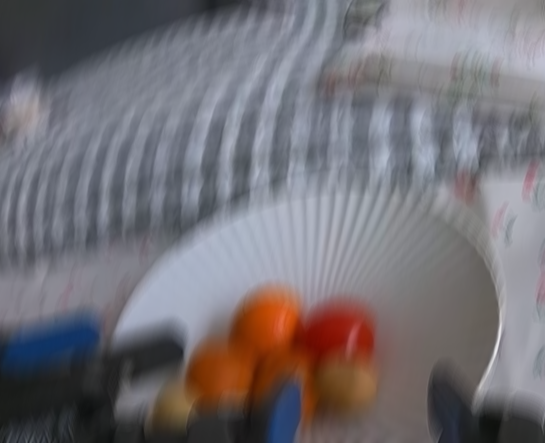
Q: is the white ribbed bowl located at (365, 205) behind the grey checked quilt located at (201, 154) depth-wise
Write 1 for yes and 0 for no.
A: 0
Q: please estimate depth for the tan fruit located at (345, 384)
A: ~7.9 inches.
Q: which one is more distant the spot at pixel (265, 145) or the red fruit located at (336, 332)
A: The spot at pixel (265, 145).
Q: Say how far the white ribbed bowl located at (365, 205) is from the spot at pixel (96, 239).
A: ~10.1 inches.
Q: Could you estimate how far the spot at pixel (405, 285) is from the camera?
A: ~9.9 inches.
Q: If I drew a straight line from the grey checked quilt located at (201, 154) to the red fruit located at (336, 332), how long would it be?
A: ~8.8 inches.
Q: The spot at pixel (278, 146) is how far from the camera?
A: ~14.7 inches.
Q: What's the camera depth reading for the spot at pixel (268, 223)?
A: ~12.5 inches.
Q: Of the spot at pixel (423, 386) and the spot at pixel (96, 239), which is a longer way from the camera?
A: The spot at pixel (96, 239).
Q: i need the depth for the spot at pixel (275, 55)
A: ~20.6 inches.
